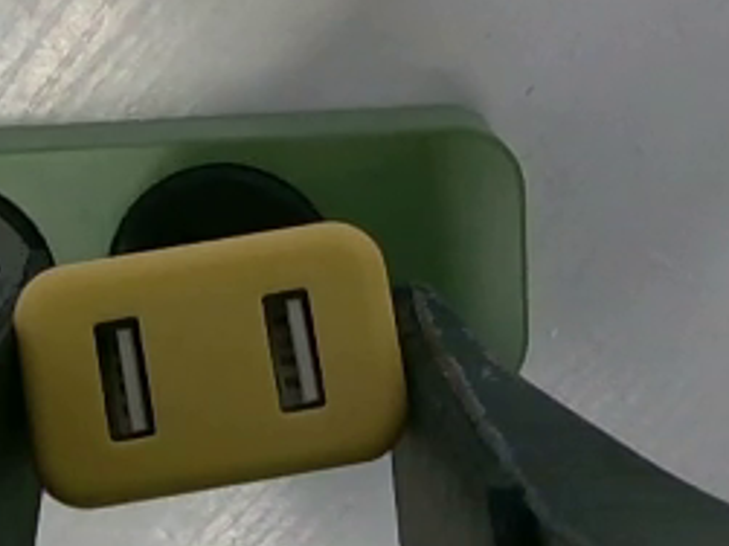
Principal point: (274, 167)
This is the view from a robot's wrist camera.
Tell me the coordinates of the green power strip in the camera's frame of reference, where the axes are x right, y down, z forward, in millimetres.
[22, 1, 177]
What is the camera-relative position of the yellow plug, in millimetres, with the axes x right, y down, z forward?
[-4, 20, 119]
